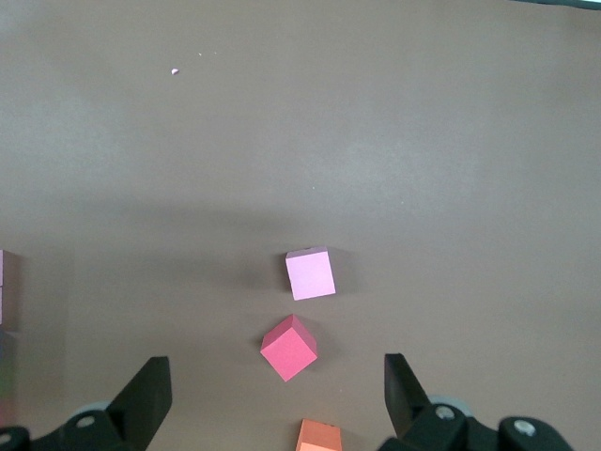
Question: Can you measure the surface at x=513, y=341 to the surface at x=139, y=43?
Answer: around 0.730 m

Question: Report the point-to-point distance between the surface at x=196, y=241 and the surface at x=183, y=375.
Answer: around 0.222 m

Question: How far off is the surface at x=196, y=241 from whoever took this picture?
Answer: around 0.564 m

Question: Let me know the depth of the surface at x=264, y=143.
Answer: around 0.546 m

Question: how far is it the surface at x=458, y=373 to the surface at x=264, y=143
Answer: around 0.471 m

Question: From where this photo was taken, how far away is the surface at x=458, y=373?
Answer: around 0.573 m

